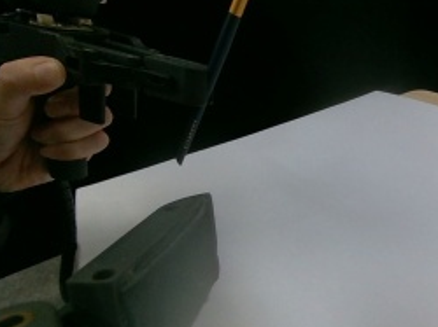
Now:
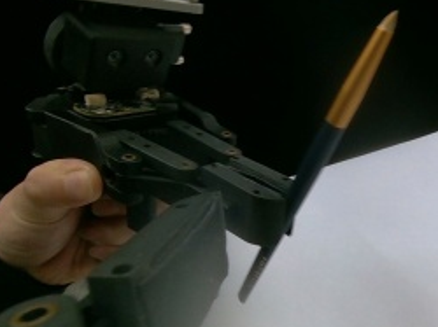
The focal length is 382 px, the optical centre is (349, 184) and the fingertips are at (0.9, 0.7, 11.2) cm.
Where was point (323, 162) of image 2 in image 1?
[228, 48]
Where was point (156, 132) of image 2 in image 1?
[99, 43]
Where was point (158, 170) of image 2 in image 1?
[111, 60]
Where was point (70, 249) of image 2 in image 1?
[19, 154]
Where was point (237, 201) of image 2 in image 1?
[173, 74]
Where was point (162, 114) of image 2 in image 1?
[98, 35]
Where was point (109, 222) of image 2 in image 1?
[62, 121]
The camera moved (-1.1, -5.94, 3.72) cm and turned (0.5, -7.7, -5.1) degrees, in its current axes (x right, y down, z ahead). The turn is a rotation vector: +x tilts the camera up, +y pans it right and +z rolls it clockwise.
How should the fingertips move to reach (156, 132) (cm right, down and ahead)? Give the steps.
Same point in image 1: (99, 43)
Lens distortion: small
With the camera's turn undone = (99, 43) rotated by (-0.5, 7.7, 5.1) degrees = (179, 39)
Disparity in y = 39 - 132 = -93 px
Pixels from centre = 39 - 184 = -145 px
Depth = (focal length × move down - pixels from centre × move ahead) / disparity = (382 × (-5.94) - (-145) × 3.72) / (-93) = (-2269.08 - (-539.4)) / (-93) = -1729.68 / (-93) = 18.6 cm
Right of the camera = (x - centre x) × depth / focal length = (156 - 349) × 18.6 / 382 = -9.4 cm
Down from the camera = (y - centre y) × depth / focal length = (132 - 184) × 18.6 / 382 = -2.5 cm
From the fingertips = (right, down, depth) - fingertips = (-9.4, -2.5, 18.6) - (0.9, 0.7, 11.2) = (-10.3, -3.2, 7.4) cm
Between the fingers? no
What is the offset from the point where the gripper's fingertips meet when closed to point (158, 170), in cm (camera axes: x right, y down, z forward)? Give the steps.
Same point in image 1: (111, 60)
Lens distortion: small
With the camera's turn undone = (111, 60) rotated by (-0.5, 7.7, 5.1) degrees = (188, 55)
Disparity in y = 55 - 170 = -115 px
Pixels from centre = 55 - 184 = -129 px
Depth = (focal length × move down - pixels from centre × move ahead) / disparity = (382 × (-5.94) - (-129) × 3.72) / (-115) = (-2269.08 - (-479.88)) / (-115) = -1789.2 / (-115) = 15.6 cm
Right of the camera = (x - centre x) × depth / focal length = (158 - 349) × 15.6 / 382 = -7.8 cm
Down from the camera = (y - centre y) × depth / focal length = (170 - 184) × 15.6 / 382 = -0.6 cm
From the fingertips = (right, down, depth) - fingertips = (-7.8, -0.6, 15.6) - (0.9, 0.7, 11.2) = (-8.7, -1.3, 4.4) cm
Between the fingers? no
